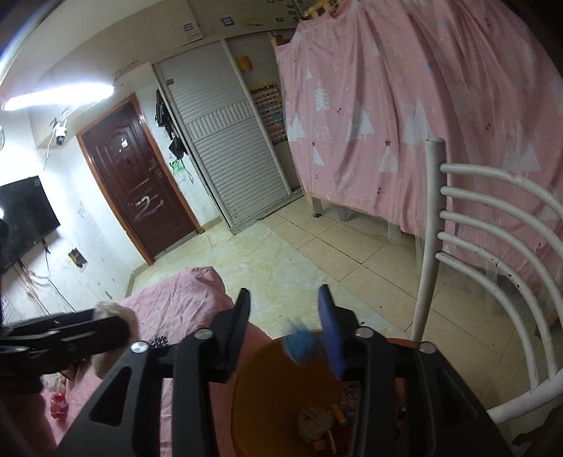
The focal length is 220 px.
Operator: Depth to the spot at column 176, row 310, please. Use millimetres. Return JSON.
Robot: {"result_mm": 278}
Operator: What distance separates the spot at column 133, row 215 from the spot at column 406, row 373? Use millimetres. Return JSON.
Robot: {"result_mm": 2920}
Operator: What's the depth of the spot at column 133, row 215 in this frame? Use millimetres. Return JSON.
Robot: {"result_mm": 2233}
